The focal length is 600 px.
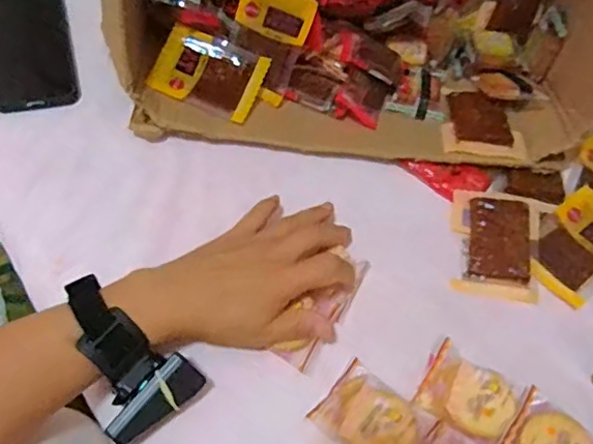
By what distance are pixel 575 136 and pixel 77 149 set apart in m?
0.416

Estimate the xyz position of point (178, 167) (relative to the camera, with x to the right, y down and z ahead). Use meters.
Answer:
(-0.103, -0.047, 0.506)

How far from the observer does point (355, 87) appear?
0.560 m

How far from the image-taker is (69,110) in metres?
0.525

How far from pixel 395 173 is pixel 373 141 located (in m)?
0.036

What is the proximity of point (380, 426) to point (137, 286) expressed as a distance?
18.6 cm

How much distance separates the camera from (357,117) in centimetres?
54.9

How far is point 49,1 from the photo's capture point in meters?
0.593

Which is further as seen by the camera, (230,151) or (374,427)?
(230,151)

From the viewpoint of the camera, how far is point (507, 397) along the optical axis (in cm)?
43.2

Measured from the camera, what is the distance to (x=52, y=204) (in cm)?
46.6

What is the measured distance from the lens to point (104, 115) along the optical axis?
1.741ft

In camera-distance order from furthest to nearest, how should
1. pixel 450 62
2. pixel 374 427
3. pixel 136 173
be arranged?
pixel 450 62, pixel 136 173, pixel 374 427

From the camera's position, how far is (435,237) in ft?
1.677

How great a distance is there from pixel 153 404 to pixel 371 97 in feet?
1.101

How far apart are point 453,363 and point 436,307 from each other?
4.9 cm

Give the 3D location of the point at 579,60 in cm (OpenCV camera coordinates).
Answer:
(23.7, -13.6, 55.5)

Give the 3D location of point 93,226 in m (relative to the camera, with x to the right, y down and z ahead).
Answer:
(-0.163, 0.003, 0.461)

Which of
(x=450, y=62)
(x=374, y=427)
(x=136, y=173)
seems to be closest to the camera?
(x=374, y=427)

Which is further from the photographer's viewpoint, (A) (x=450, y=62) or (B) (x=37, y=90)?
(A) (x=450, y=62)

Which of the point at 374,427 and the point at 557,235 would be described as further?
the point at 557,235

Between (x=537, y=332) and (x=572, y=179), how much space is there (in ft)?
0.526

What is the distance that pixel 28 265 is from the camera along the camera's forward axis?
45.7cm
